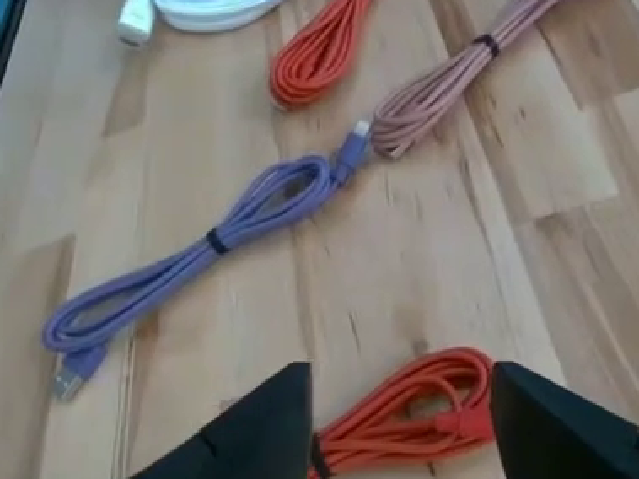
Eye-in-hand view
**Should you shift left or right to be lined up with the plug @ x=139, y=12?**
Left.

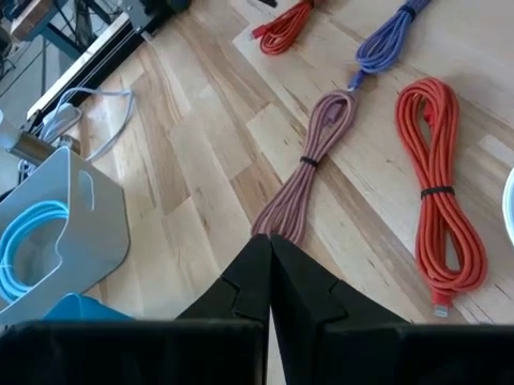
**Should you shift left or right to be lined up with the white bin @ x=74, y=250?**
Left.

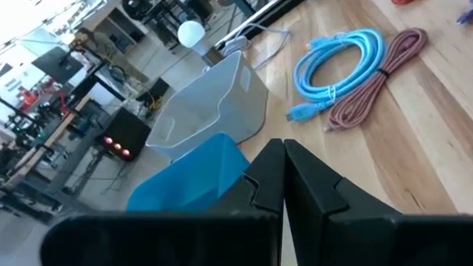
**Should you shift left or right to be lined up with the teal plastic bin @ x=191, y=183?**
Left.

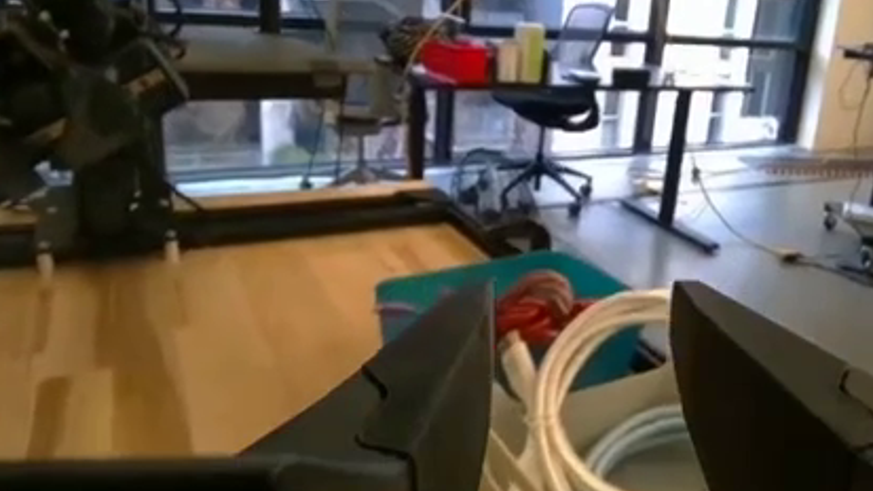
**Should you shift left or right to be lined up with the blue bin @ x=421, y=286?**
Left.

